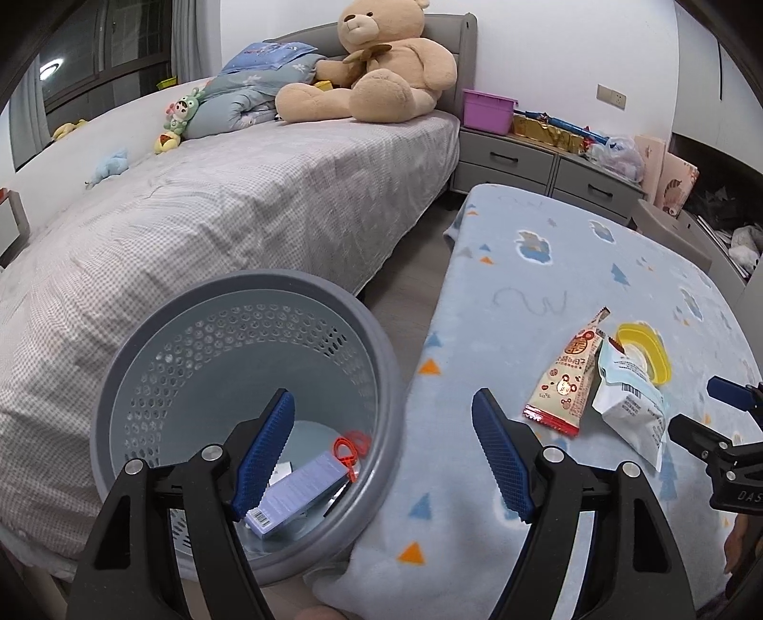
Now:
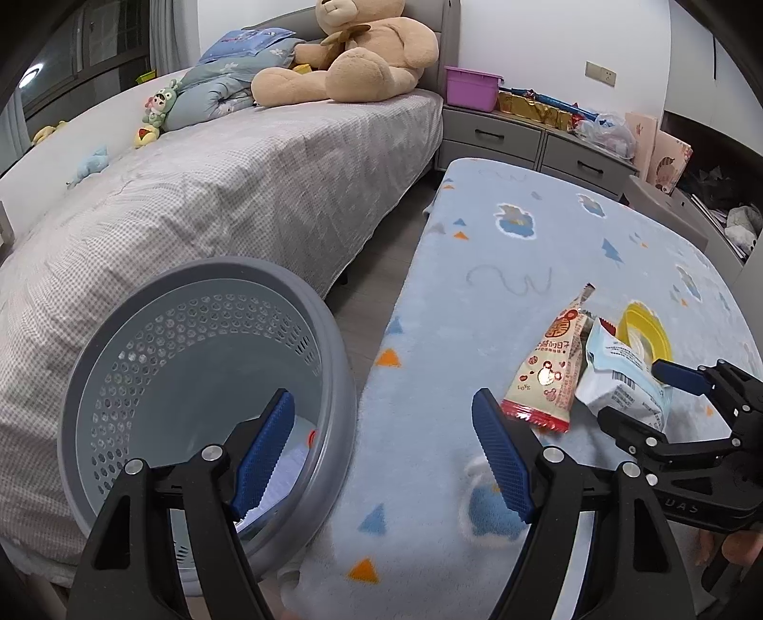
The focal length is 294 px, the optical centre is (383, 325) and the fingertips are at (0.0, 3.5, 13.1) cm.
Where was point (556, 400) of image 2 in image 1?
[570, 409]
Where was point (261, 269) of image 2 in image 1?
[309, 282]
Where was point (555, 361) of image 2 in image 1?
[572, 375]
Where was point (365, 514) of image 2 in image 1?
[413, 502]
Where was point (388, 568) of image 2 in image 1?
[434, 550]
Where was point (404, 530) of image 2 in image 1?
[447, 516]
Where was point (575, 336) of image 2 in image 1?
[590, 355]
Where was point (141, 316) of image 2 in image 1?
[181, 320]
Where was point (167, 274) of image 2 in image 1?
[209, 281]
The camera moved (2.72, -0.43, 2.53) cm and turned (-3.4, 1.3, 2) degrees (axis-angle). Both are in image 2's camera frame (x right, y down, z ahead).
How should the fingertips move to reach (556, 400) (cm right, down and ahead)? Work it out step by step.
Same point in image 1: (570, 409)
Lens distortion: too large to triangulate
Depth by eye: about 15.5 cm
Right of the camera: about 10.7 cm
Down from the camera: about 4.6 cm
From the fingertips = (right, down, depth) - fingertips = (10.7, 4.6, 15.5) - (0.0, 3.5, 13.1) = (10.7, 1.1, 2.4) cm
Between the fingers? no
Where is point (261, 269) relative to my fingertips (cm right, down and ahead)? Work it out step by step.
Same point in image 1: (309, 282)
Lens distortion: too large to triangulate
Depth by eye: about 21.3 cm
Right of the camera: about -9.5 cm
Down from the camera: about -4.4 cm
From the fingertips = (right, down, depth) - fingertips = (-9.5, -4.4, 21.3) - (0.0, 3.5, 13.1) = (-9.5, -7.9, 8.2) cm
Between the fingers? no
